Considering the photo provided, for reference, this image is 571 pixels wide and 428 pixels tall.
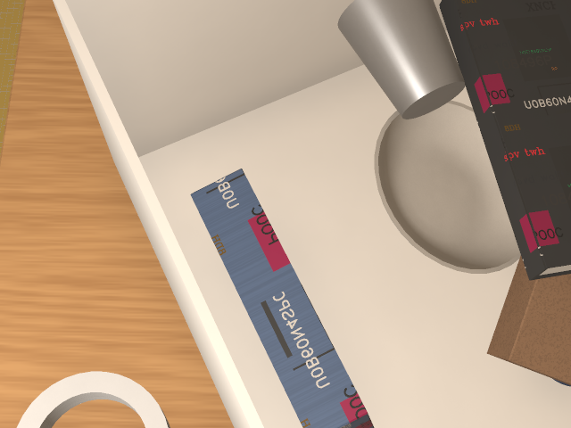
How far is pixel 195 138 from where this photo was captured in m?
0.69

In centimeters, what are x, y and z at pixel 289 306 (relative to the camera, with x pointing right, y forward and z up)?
(0.2, 53.1, -5.7)

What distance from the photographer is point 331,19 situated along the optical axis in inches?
24.95

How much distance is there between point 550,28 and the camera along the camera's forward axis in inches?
22.18

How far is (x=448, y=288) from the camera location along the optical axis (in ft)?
2.10

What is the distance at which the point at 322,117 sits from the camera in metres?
0.70

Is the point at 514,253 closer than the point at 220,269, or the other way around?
the point at 514,253

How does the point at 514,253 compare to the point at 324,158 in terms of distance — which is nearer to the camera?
the point at 514,253

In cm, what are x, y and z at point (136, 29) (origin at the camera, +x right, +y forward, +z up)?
(-9.3, 54.2, 11.5)

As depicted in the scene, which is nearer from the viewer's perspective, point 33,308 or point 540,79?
point 540,79

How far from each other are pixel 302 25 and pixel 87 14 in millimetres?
172

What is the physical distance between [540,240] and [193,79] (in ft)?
0.88

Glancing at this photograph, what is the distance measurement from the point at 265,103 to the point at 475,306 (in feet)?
0.75

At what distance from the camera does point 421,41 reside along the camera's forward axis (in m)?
0.55

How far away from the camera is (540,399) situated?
608 millimetres

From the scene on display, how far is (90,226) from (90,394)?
134 mm

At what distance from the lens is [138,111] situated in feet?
2.05
